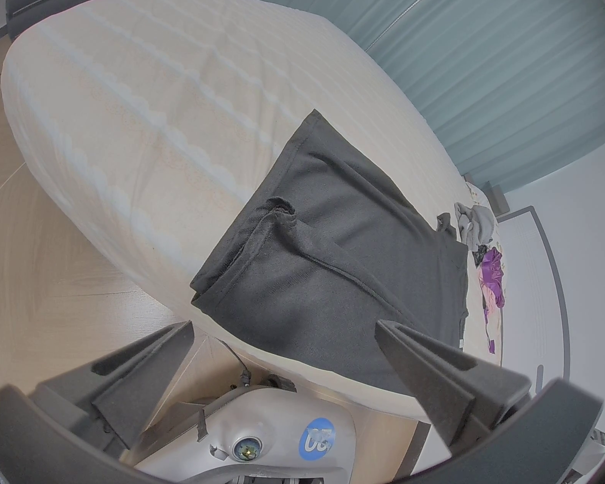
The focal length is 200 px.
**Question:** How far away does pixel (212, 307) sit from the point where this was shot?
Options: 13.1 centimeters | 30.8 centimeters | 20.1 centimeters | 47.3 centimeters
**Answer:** 13.1 centimeters

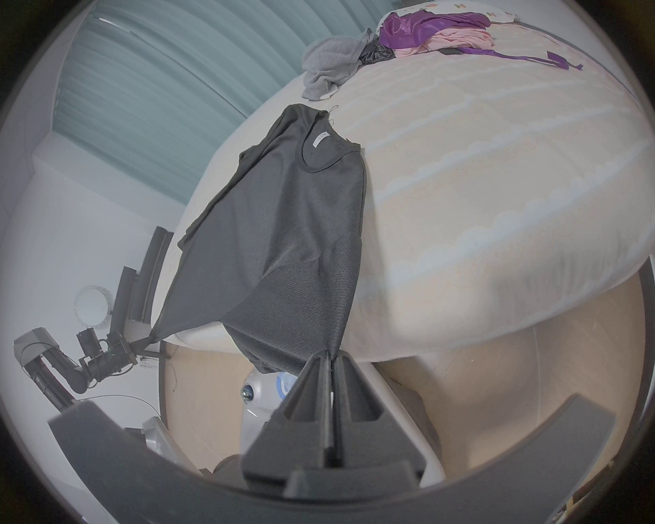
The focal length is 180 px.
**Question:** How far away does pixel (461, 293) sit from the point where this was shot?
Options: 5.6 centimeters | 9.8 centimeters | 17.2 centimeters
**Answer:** 9.8 centimeters

